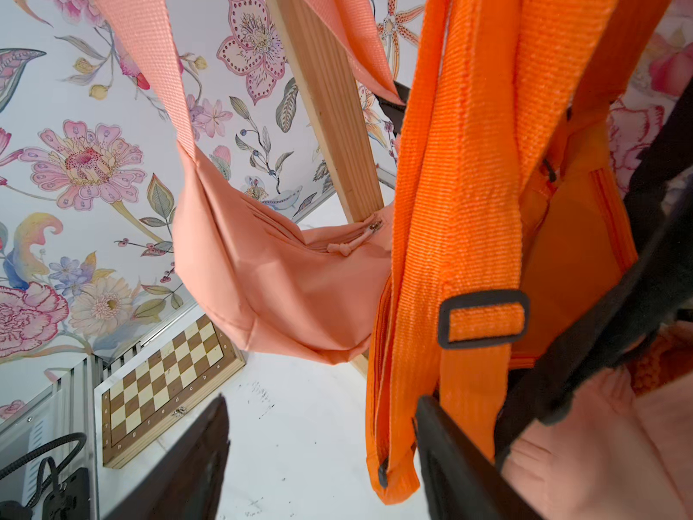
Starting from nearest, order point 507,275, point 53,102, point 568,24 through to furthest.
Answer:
point 568,24 < point 507,275 < point 53,102

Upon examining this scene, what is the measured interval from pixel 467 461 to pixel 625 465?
0.127 meters

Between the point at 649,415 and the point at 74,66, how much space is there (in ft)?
2.076

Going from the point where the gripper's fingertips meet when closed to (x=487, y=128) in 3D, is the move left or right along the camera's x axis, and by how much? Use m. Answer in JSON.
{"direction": "right", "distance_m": 0.051}

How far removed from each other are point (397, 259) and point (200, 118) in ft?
1.698

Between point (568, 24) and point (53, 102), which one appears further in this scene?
point (53, 102)

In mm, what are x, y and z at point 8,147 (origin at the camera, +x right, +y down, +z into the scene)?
(-476, -146, 361)

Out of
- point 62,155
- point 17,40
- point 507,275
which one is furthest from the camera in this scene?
point 62,155

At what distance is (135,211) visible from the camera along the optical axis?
19.73 inches

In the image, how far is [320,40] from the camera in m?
0.195

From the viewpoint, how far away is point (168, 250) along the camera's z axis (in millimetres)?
575

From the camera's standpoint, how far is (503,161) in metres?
0.096

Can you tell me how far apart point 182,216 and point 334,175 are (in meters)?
0.166

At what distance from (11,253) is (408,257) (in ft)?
2.103

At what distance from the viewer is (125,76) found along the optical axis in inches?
15.75

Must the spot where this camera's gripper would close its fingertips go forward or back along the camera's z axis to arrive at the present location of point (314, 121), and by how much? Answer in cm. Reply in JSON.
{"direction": "forward", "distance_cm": 13.9}

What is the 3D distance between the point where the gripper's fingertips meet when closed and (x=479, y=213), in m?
0.080

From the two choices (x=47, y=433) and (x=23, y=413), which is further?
(x=23, y=413)

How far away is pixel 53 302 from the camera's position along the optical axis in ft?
1.615

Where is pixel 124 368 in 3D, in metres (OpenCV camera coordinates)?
(-0.429, 0.196, 0.529)

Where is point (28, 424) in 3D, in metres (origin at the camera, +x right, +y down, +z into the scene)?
(-0.620, 0.301, 0.521)

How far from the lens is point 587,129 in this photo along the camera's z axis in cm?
23.8

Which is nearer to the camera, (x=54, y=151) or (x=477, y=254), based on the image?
(x=477, y=254)

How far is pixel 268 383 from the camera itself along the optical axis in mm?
456

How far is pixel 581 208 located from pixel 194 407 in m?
0.553

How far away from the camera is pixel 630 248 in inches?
9.92

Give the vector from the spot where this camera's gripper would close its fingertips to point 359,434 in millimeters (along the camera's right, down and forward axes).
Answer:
(23, 164, 293)
